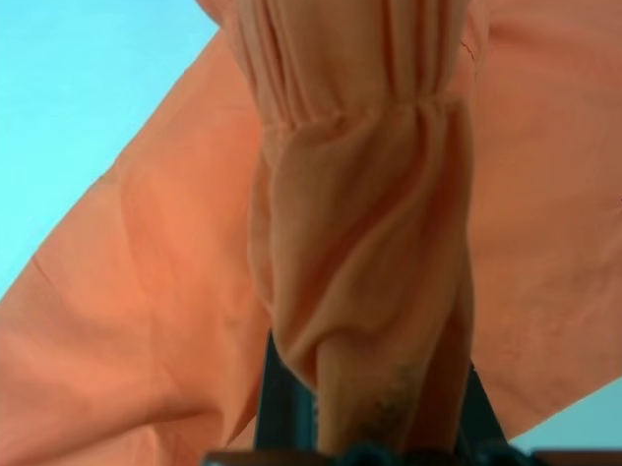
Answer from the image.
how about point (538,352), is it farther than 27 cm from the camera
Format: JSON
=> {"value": false}
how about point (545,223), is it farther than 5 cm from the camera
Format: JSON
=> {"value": true}
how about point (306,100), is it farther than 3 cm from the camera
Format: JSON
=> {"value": true}
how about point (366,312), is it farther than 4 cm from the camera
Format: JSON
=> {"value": true}
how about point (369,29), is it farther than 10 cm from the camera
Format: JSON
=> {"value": false}
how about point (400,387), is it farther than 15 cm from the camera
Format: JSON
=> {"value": false}
